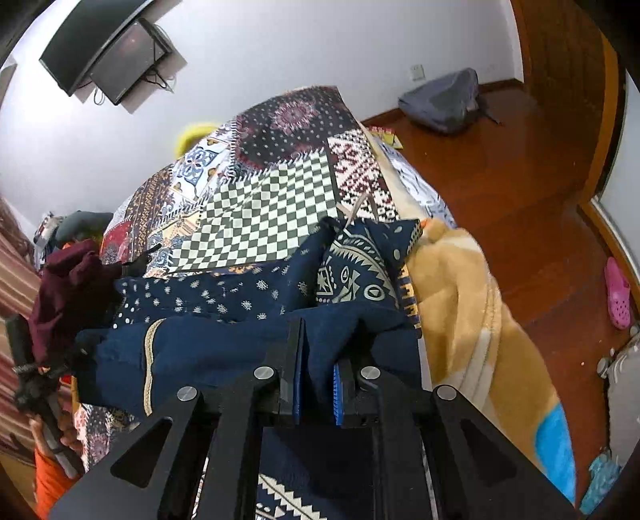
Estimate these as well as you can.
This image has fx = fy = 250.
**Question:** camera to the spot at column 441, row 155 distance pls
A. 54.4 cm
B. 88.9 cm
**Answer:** B.

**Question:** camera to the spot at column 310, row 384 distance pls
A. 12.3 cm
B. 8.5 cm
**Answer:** B.

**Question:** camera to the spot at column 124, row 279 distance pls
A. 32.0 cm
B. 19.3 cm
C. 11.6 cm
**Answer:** A.

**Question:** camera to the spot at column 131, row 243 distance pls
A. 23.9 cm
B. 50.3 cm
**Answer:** B.

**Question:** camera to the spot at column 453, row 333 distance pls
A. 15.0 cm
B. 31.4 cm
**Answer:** A.

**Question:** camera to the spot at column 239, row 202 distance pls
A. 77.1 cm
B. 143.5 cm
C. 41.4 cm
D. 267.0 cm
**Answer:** C.

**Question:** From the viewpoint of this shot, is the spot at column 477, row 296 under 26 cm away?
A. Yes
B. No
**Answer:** A.

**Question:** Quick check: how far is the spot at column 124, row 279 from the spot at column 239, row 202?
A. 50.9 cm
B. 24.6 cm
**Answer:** B.

